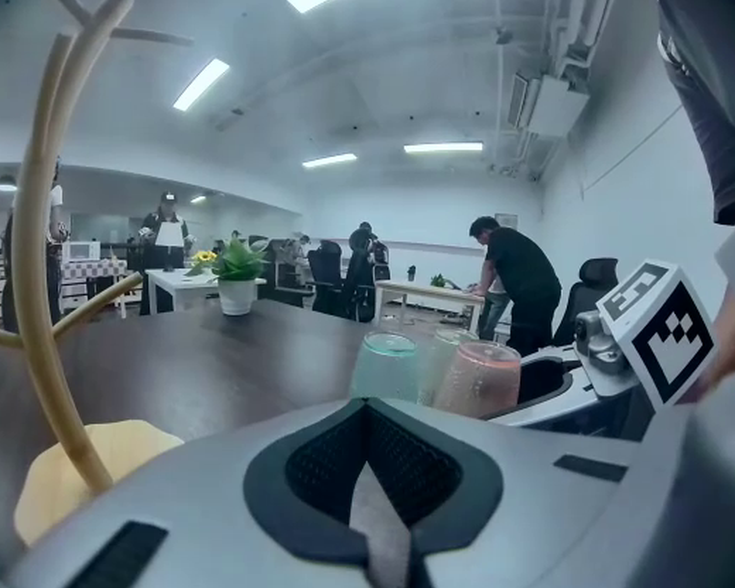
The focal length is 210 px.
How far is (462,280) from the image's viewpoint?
4390mm

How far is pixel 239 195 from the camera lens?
3947mm

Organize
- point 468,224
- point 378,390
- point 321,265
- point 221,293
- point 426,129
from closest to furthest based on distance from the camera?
point 378,390 → point 221,293 → point 321,265 → point 426,129 → point 468,224

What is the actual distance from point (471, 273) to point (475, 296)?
9.448 feet

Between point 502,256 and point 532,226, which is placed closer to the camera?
point 502,256

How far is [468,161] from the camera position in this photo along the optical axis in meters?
3.751

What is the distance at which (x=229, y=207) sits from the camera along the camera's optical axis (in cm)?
509.5

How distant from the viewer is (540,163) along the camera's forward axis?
2.951 m

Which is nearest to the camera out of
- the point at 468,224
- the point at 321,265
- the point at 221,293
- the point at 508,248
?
the point at 221,293

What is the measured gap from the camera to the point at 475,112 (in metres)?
2.480

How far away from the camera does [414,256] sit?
4.740 metres

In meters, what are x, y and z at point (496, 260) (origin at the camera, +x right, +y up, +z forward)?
(1.105, 0.285, 1.666)

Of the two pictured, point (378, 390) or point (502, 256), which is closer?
point (378, 390)

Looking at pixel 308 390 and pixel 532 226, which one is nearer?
pixel 308 390

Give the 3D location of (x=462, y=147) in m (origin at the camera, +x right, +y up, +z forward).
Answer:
(1.438, 2.192, 2.699)

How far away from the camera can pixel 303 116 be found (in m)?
3.033

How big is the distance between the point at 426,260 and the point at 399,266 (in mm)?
634

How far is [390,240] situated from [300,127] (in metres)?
3.040

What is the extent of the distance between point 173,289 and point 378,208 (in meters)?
4.628

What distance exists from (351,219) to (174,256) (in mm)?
4311

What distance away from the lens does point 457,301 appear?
1.803 meters

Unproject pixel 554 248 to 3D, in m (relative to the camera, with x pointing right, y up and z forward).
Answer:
(3.027, 0.747, 2.793)

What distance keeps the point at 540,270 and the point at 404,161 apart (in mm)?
3871
